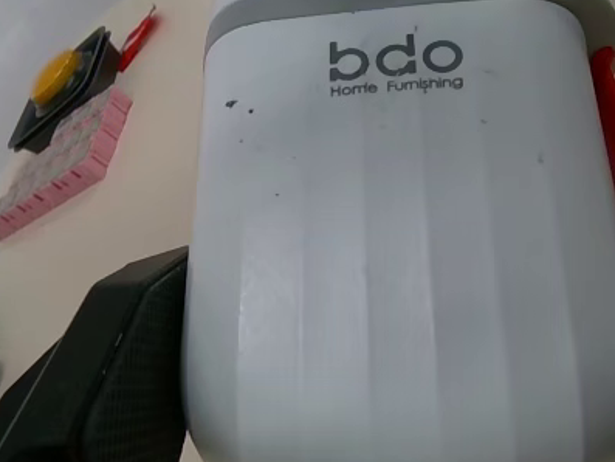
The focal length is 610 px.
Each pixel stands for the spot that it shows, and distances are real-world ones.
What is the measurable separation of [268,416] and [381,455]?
14 mm

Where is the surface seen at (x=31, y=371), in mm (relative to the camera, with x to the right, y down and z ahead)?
(-29, 15, 66)

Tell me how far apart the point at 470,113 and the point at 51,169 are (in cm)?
49.3

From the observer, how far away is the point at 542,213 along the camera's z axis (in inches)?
2.92

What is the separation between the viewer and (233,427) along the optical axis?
0.240 feet

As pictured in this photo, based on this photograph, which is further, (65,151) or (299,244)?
(65,151)

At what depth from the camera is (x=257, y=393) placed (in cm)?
7.2

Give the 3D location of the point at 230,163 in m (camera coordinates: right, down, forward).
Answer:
(-0.011, -0.010, 0.087)

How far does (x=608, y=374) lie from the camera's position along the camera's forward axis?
6.8 cm

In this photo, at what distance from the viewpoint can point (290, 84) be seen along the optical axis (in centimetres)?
9.0

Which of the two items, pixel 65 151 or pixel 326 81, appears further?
pixel 65 151

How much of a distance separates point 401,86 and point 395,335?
35 millimetres

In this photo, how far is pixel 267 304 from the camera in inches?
2.99

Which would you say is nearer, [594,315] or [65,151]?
[594,315]

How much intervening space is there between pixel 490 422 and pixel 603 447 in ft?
0.046

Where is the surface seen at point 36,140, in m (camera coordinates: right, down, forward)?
(-0.254, -0.085, 0.587)

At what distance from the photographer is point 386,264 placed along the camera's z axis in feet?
0.241

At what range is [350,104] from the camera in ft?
0.279

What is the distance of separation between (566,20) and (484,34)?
15 millimetres

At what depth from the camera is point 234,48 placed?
0.097 m
